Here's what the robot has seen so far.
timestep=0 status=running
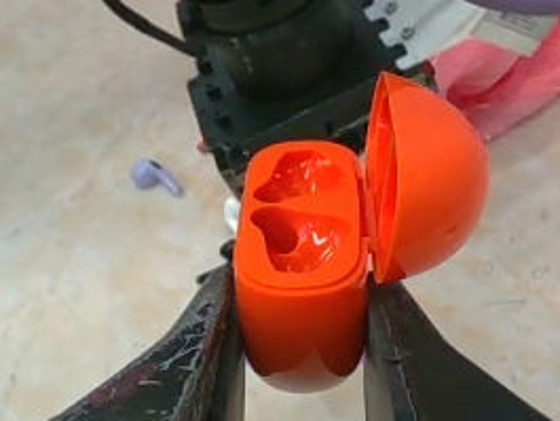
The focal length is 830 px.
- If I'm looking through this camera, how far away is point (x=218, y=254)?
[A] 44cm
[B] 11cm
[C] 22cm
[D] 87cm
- A
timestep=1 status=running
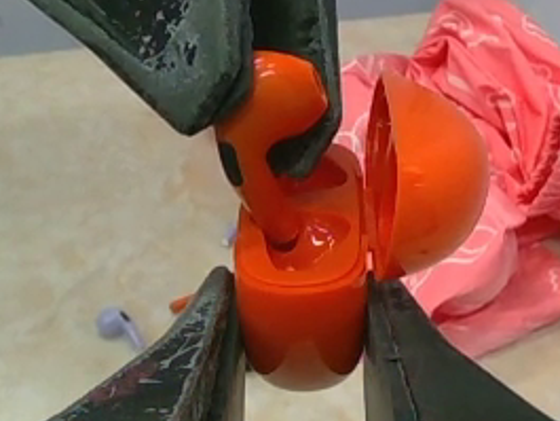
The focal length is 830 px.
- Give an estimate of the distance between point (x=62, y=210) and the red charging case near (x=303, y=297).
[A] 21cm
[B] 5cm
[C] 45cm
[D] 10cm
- C
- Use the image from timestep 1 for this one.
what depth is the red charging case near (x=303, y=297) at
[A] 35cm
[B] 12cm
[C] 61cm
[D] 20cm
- B
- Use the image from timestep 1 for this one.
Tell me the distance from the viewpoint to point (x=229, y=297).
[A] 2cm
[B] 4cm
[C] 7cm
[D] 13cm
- D
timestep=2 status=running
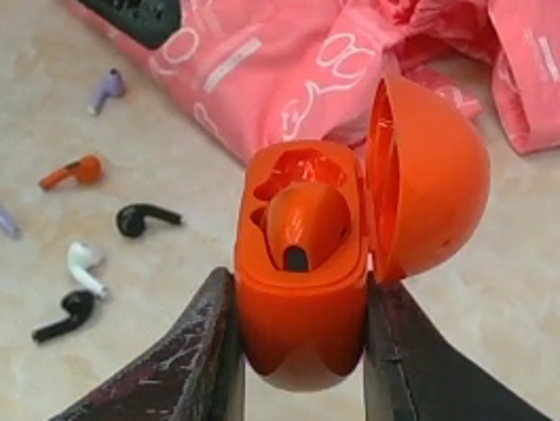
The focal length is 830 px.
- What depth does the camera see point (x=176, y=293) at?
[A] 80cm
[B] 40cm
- B
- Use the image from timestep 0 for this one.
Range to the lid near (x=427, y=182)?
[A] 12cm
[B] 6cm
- A
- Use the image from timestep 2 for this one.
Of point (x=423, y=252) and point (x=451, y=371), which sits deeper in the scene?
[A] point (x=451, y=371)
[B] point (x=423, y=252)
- B
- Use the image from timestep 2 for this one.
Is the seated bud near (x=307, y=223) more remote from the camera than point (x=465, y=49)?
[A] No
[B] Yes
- A
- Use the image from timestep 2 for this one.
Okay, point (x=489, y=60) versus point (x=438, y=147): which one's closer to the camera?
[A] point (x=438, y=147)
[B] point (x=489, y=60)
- A
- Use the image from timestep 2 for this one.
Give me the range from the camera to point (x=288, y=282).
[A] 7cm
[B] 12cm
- B
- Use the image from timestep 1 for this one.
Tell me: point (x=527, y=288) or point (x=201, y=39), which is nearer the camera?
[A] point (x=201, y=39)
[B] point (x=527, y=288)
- A
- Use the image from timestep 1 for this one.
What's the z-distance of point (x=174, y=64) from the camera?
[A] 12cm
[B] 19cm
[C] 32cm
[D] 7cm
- A
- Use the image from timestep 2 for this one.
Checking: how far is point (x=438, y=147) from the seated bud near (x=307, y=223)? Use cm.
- 2cm
